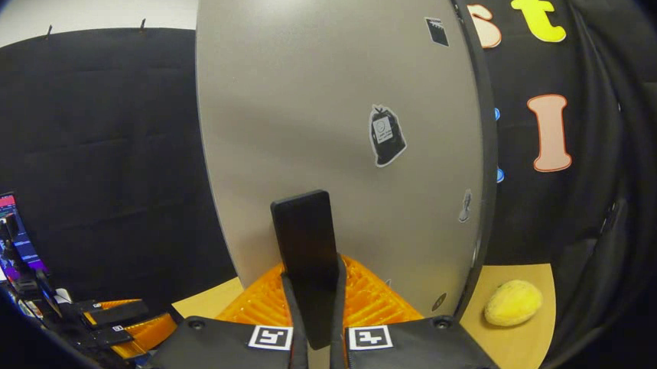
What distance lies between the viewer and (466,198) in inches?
10.18

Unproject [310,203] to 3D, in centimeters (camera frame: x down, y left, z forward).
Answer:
(1.2, 1.0, 12.8)

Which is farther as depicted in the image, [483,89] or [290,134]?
[483,89]

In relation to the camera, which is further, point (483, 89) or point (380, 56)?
point (483, 89)

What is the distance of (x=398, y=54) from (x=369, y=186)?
12.3cm

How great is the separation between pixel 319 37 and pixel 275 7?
38mm

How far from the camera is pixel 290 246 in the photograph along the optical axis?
0.397 ft

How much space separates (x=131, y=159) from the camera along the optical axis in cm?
72.6

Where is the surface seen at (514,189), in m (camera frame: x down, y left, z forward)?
(0.044, -0.664, 0.692)

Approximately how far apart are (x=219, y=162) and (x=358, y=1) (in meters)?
0.17

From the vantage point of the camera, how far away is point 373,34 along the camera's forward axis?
0.493 feet

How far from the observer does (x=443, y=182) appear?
22.2cm

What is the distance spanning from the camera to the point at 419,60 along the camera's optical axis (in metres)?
0.18

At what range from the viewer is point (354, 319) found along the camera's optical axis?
3.35 inches

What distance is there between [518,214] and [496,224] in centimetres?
10.0

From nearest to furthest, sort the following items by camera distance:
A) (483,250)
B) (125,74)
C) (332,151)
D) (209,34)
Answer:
(209,34) → (332,151) → (483,250) → (125,74)

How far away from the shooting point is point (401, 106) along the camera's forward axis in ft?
0.57

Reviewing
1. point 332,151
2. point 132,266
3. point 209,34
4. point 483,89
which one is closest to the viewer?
point 209,34

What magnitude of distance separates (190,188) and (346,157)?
94.8 centimetres

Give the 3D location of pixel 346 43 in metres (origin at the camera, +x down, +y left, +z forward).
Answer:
(-0.107, -0.013, 0.139)

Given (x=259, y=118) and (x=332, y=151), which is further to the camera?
(x=332, y=151)

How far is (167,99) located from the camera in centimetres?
78.0

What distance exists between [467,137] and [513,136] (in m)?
0.64
